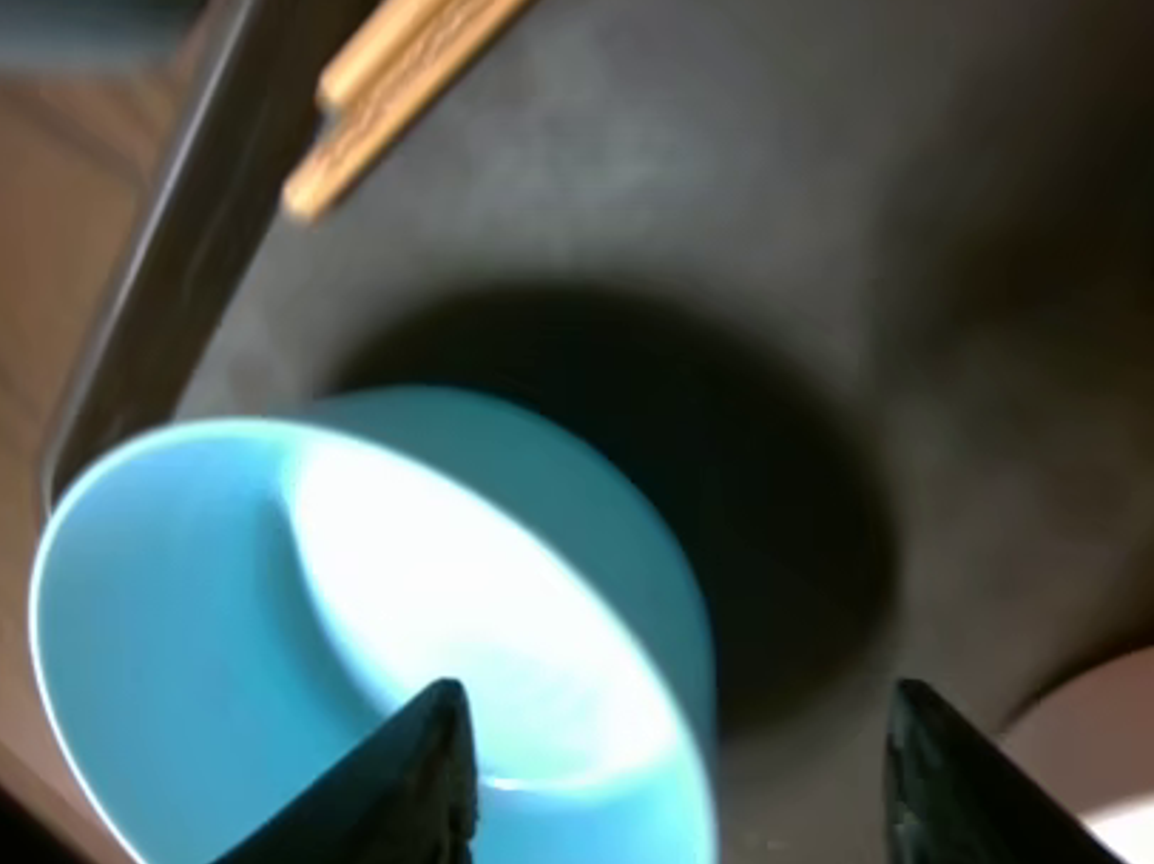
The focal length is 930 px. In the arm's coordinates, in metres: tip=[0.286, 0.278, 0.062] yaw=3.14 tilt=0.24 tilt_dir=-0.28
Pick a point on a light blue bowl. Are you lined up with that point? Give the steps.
Light blue bowl: at (319, 558)
Going straight down, the gripper lands at: (765, 486)
Gap right in the image ≈ -0.091 m
Gap up in the image ≈ -0.027 m
Image right, in the arm's axes = (cos(yaw), sin(yaw)) = (cos(3.14), sin(3.14)) = (-1.000, 0.002)
Image up, in the arm's axes = (-sin(yaw), cos(yaw)) = (-0.002, -1.000)
Move = gap right × image right + gap up × image up = -0.091 × (-1.000, 0.002) + (-0.027) × (-0.002, -1.000) = (0.091, 0.027) m
Target = tip + move = (0.286, 0.278) + (0.091, 0.027) = (0.377, 0.305) m
Distance to move = √(0.091² + 0.027²) = 0.095 m
Lined up (within 0.02 m)? 0.095 ≥ 0.02, so no
